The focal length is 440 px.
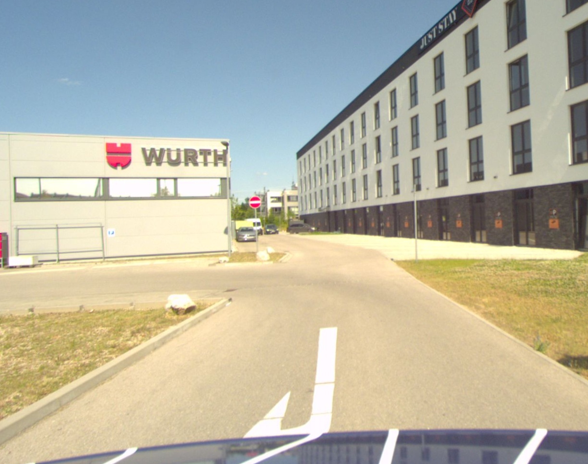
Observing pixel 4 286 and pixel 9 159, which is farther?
pixel 9 159

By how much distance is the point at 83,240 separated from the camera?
25.9 m

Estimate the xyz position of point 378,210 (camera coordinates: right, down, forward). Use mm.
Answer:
(8179, -1955, 40322)

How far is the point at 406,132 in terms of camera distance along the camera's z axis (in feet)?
108

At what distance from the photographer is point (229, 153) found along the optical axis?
26712mm

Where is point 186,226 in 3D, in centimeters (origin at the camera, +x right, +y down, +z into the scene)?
(-556, -36, 2655)

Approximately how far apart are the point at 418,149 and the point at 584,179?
53.2 feet

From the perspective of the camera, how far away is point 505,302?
310 inches

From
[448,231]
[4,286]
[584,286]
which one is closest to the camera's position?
[584,286]

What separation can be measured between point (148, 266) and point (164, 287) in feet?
22.3

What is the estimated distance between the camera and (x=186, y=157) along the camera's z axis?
2633 cm

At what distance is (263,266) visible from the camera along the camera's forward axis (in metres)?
19.0

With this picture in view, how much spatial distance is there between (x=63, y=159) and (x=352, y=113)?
2978 centimetres

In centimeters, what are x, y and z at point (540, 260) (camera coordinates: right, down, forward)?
(886, 108, 1422)

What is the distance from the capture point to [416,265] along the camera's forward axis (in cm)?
1515

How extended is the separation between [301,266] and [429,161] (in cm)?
1565

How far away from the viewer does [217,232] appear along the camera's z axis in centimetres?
2676

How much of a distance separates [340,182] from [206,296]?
138ft

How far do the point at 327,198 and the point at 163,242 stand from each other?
36888mm

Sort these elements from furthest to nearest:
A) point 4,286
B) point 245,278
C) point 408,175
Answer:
point 408,175 > point 4,286 > point 245,278

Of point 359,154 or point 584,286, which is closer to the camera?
point 584,286

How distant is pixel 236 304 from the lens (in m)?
10.9

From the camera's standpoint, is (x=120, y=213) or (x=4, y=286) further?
(x=120, y=213)
